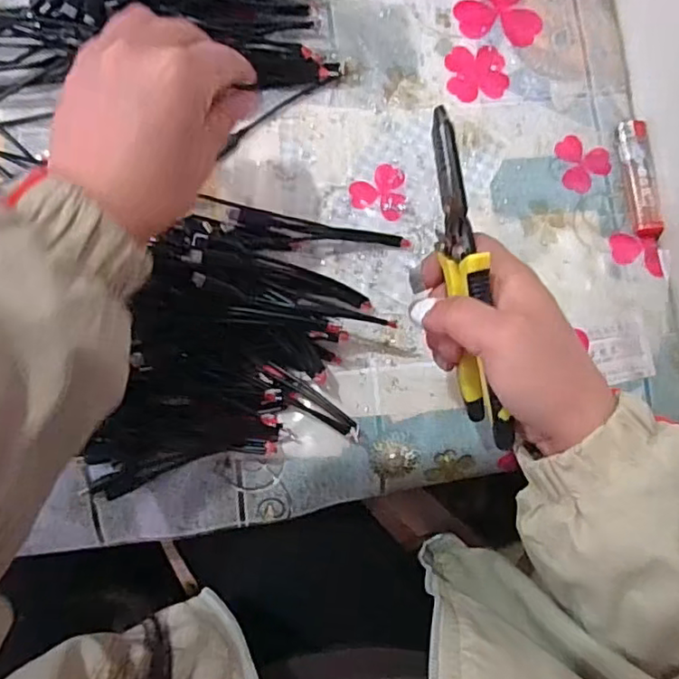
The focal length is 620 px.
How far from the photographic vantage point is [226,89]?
1.076 feet

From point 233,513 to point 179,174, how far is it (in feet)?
0.715

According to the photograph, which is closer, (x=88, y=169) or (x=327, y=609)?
(x=88, y=169)

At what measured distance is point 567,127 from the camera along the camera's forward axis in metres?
0.452

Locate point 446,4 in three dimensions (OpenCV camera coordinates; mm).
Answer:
(81, -247, 466)

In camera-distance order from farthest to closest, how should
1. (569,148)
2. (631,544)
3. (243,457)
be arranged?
(569,148), (243,457), (631,544)

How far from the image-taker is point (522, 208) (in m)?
0.440

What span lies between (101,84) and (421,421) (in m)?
0.265

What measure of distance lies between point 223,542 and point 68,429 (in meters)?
0.213

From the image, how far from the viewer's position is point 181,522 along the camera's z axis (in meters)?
0.397

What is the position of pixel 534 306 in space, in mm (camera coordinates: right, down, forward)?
(95, -15, 291)

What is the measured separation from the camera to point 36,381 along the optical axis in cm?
26.5

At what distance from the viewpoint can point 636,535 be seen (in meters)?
0.261

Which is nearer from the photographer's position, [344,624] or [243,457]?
[243,457]

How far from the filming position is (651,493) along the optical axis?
25.6cm

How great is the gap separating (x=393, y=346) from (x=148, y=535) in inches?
7.98

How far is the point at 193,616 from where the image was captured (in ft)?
1.162

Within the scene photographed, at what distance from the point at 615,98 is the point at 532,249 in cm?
13.7

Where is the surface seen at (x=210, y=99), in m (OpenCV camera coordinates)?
(-0.060, -0.113, 0.305)

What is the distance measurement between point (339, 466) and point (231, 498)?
73 millimetres

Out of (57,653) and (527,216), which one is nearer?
(57,653)

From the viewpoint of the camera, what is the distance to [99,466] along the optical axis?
0.403 meters

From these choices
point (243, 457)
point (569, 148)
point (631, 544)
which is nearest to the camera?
point (631, 544)
